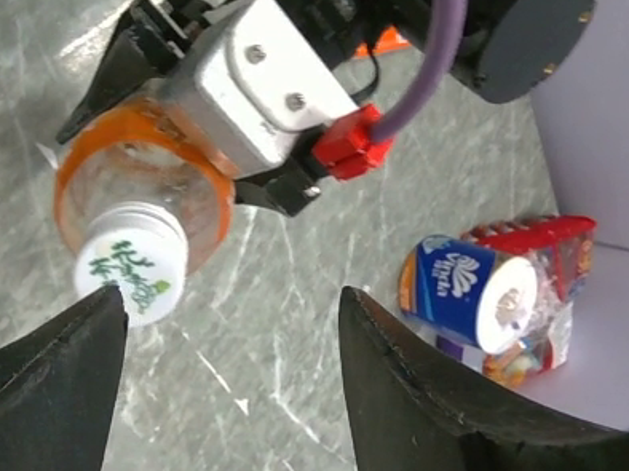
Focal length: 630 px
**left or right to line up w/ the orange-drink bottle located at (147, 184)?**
Hmm, left.

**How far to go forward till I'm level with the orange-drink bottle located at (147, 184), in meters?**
Roughly 0.051 m ahead of the tips.

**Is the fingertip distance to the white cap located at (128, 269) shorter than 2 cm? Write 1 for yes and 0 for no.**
0

